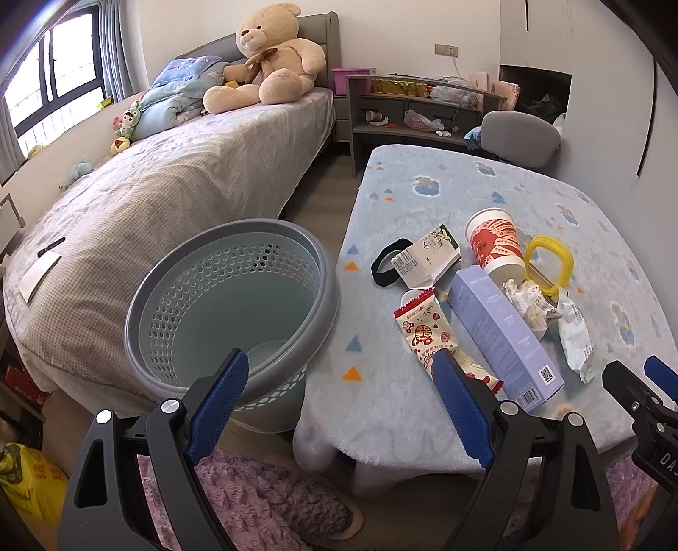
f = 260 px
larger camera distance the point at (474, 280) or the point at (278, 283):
the point at (278, 283)
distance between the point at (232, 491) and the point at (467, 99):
189.4 cm
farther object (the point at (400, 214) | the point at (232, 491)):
the point at (400, 214)
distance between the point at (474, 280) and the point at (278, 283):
28.5 cm
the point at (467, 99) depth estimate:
114.3 cm
